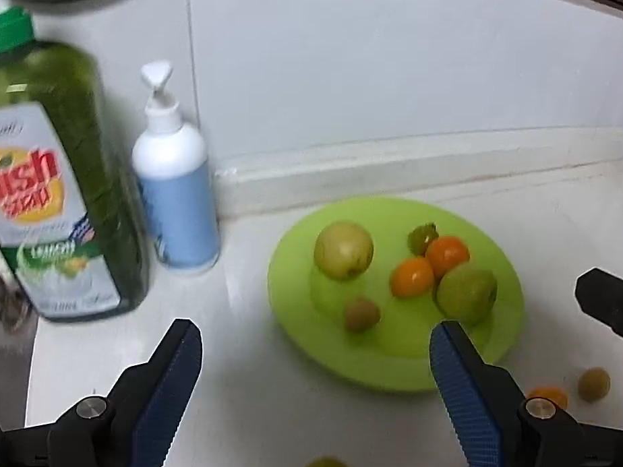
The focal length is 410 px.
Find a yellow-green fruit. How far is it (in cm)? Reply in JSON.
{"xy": [340, 253], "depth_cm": 33.4}
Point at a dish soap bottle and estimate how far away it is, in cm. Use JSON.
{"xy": [168, 153], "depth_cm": 28.4}
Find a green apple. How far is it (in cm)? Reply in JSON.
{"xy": [468, 290], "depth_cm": 29.9}
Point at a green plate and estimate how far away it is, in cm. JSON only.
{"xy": [389, 356], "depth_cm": 29.3}
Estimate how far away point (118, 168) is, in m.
0.284
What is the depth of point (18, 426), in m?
0.229
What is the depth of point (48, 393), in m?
0.253
